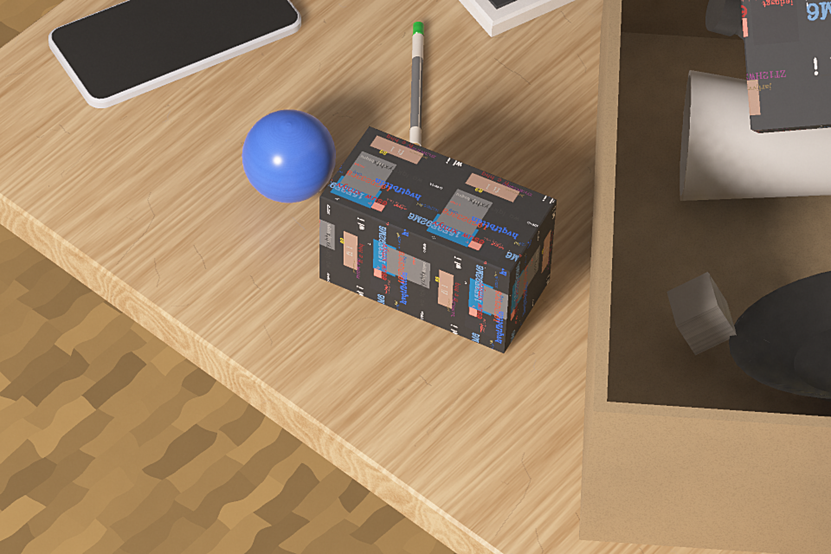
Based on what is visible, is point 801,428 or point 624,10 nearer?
point 801,428

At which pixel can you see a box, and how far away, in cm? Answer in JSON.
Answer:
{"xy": [436, 239], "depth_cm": 174.7}

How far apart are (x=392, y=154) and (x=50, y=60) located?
0.885 feet

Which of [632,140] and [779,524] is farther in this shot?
[632,140]

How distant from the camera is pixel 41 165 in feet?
6.155

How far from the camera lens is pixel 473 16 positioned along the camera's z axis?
1962 millimetres

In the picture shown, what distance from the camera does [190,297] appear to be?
5.948ft

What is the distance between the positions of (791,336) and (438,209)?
218 mm

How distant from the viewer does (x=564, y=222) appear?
1856mm

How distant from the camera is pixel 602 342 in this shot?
5.399 ft

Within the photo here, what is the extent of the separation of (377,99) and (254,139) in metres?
0.118

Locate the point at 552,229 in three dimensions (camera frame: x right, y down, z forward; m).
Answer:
(0.080, -0.028, 1.786)

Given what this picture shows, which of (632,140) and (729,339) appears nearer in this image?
(729,339)

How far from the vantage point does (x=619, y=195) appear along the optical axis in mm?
1867

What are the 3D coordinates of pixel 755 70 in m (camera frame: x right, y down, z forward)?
(0.194, -0.118, 1.740)

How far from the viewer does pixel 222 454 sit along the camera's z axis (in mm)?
2810

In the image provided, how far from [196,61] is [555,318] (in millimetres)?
296

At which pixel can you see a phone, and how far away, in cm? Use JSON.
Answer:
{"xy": [163, 41], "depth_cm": 193.3}

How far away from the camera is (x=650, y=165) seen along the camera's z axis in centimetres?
188.3
